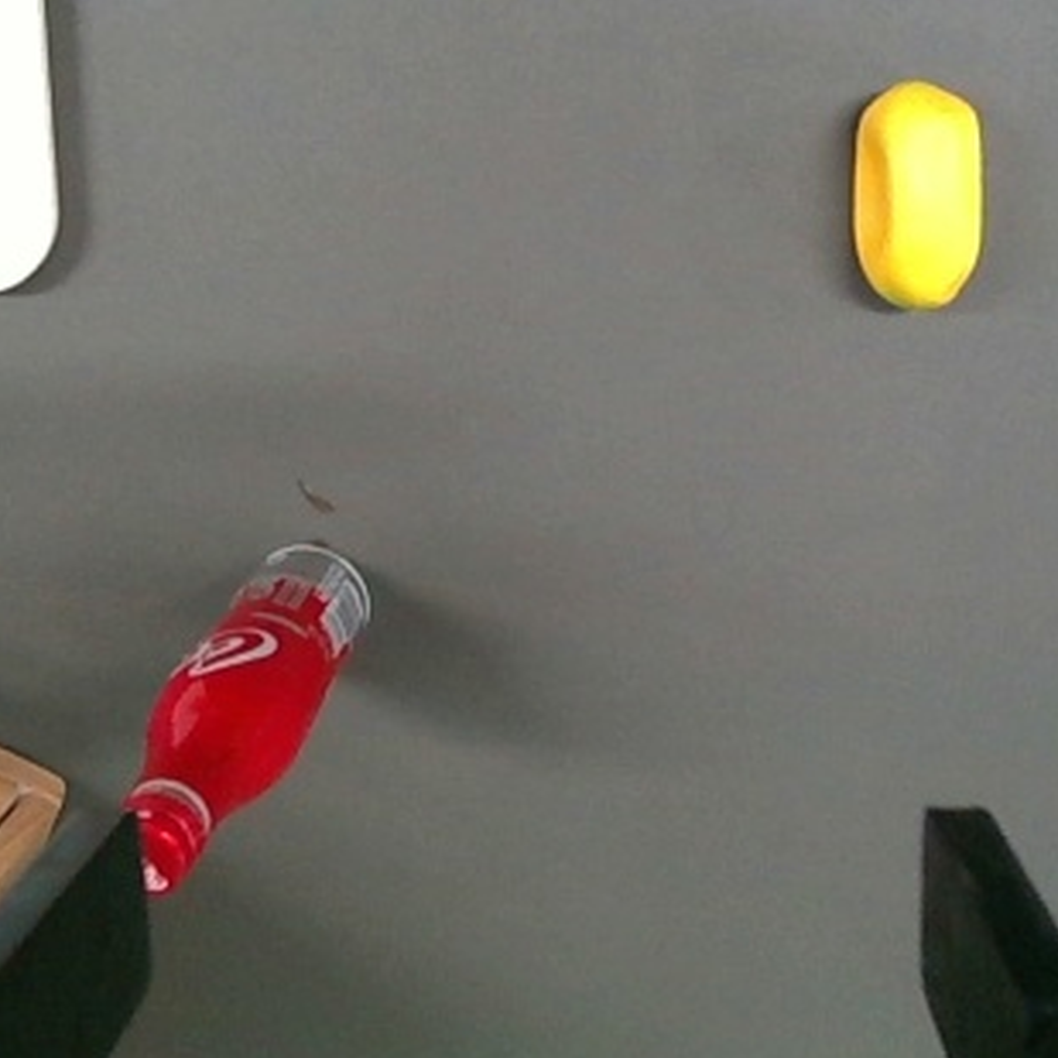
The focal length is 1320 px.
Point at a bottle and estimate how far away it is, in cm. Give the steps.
Position in the image: (237, 703)
Endpoints: (175, 672), (292, 760)
Size in pixels = √((292 - 175)² + (760 - 672)²) = 146 px
Actual size ≈ 5.0 cm
Depth = focal length × actual size / size in pixels = 1320 × 5.0 / 146 = 45.2 cm
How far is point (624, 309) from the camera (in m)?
0.525
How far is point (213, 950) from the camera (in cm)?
61.2
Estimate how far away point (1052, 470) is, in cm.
53.7
